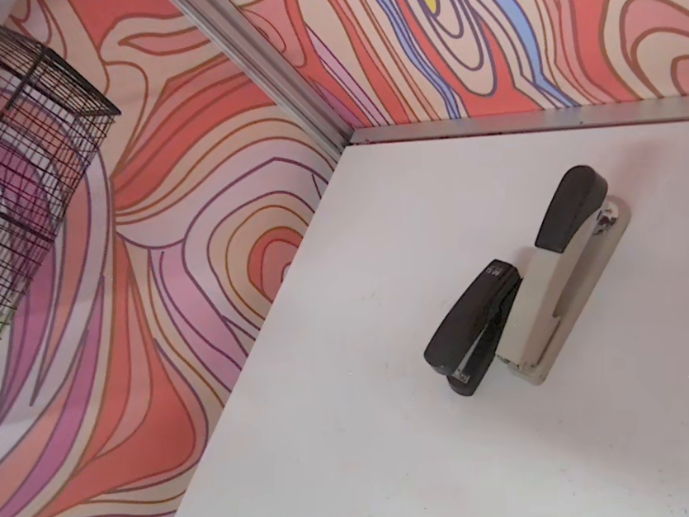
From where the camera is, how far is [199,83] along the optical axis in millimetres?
707

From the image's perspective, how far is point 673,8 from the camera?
0.408 metres

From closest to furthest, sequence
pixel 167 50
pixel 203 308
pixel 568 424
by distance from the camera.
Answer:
pixel 568 424 → pixel 167 50 → pixel 203 308

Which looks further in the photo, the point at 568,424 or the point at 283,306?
the point at 283,306

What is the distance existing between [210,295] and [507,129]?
41.2cm

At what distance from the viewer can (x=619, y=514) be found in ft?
1.064

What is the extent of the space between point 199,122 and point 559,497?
0.564 meters

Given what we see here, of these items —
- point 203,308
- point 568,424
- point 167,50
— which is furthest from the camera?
point 203,308

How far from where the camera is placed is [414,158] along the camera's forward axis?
656 mm

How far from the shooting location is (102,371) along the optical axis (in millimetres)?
664

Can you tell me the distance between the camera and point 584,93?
1.703 ft

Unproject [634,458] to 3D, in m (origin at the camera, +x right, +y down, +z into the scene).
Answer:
(0.190, 0.122, 0.334)

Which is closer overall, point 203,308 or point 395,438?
point 395,438

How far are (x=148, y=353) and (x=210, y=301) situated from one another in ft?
0.312

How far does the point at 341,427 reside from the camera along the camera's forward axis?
1.743 feet

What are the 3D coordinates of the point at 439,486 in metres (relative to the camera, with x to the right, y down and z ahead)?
(0.077, 0.171, 0.424)

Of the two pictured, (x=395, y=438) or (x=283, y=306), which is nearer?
(x=395, y=438)

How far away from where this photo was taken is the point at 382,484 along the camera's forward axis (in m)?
0.464

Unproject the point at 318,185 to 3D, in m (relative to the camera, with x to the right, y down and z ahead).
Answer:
(-0.032, -0.092, 0.806)

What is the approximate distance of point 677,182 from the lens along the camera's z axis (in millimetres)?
408

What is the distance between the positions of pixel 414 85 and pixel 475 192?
0.160 metres

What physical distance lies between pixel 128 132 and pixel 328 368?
33.5 centimetres

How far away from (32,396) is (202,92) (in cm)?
37.4
